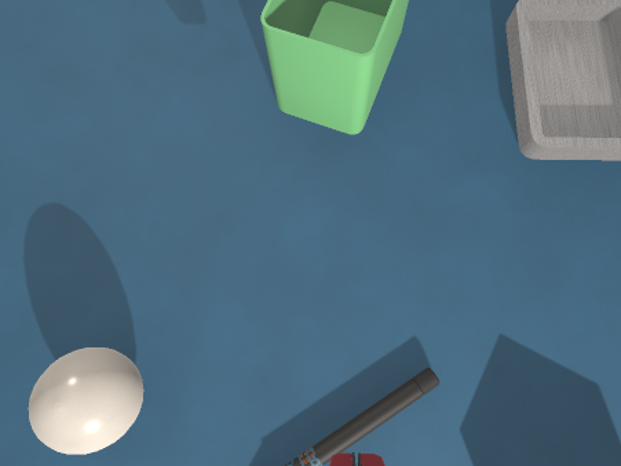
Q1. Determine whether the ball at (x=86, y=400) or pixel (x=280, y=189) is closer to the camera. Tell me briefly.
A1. The ball at (x=86, y=400), by the look of it.

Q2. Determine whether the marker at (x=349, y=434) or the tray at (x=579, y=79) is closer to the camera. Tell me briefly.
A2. The marker, by the look of it.

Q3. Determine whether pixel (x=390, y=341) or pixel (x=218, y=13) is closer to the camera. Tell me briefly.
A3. Pixel (x=390, y=341), by the look of it.

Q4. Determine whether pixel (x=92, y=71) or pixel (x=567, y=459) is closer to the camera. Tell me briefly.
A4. Pixel (x=567, y=459), by the look of it.

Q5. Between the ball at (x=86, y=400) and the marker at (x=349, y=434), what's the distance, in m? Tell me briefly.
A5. About 0.144 m apart.

